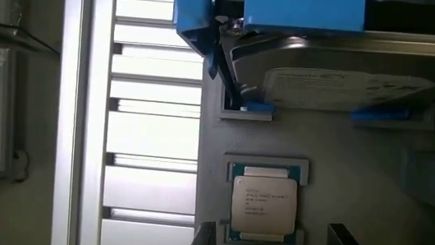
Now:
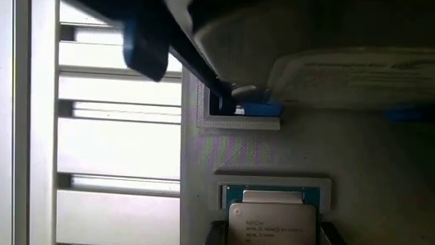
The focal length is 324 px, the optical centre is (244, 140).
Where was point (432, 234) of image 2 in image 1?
[383, 203]
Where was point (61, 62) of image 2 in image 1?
[113, 70]
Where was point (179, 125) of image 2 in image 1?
[198, 119]
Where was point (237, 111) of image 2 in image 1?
[242, 109]
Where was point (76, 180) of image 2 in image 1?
[118, 158]
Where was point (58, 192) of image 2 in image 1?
[106, 168]
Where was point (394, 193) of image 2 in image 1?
[355, 172]
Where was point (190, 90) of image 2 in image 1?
[209, 92]
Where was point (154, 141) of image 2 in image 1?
[179, 130]
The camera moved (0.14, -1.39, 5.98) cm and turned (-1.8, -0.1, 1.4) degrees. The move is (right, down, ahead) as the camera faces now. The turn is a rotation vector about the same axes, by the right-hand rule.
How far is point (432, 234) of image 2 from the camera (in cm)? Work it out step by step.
Match in image 1: (383, 203)
Lens distortion: small
Corrected for the turn = (383, 203) rotated by (1.8, 0.1, -1.4) degrees = (384, 189)
Shift in x = 384 - 432 = -48 px
Pixels from centre = 384 - 244 = 140 px
Depth = (focal length · move right - pixels from centre · move ahead) / shift = (324 · 0.14 - 140 · 5.98) / (-48) = (45.36 - 837.2) / (-48) = -791.84 / (-48) = 16.5 cm
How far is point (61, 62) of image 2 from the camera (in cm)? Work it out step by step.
Match in image 1: (113, 70)
Lens distortion: small
Corrected for the turn = (113, 70) rotated by (1.8, 0.1, -1.4) degrees = (111, 63)
Shift in x = 111 - 61 = 50 px
Pixels from centre = 111 - 244 = -133 px
Depth = (focal length · move right - pixels from centre · move ahead) / shift = (324 · 0.14 - (-133) · 5.98) / 50 = (45.36 - (-795.34)) / 50 = 840.7 / 50 = 16.8 cm
